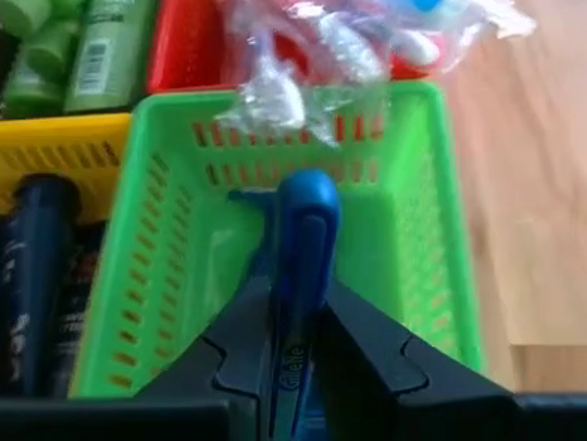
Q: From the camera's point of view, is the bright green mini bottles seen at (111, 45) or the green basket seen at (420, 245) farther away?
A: The bright green mini bottles
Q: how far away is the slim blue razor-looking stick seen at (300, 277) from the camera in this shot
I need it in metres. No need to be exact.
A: 0.08 metres
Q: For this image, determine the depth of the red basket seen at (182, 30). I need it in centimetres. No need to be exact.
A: 21 centimetres
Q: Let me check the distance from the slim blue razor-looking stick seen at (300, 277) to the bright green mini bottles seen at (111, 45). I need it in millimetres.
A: 175 millimetres
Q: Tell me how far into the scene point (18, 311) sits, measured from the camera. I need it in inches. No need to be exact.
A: 7 inches
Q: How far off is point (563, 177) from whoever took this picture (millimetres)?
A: 212 millimetres
